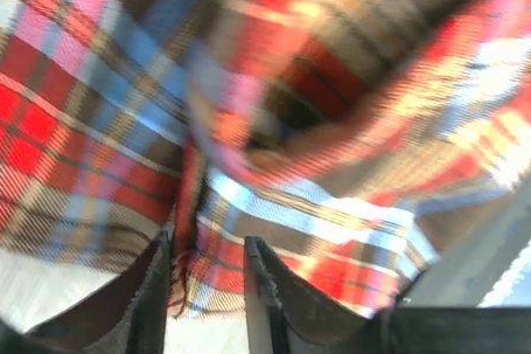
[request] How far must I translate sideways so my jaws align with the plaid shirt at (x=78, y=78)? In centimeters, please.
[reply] 3.2 cm to the left
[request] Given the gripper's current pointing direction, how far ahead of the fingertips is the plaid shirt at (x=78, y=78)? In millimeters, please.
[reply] approximately 12 mm
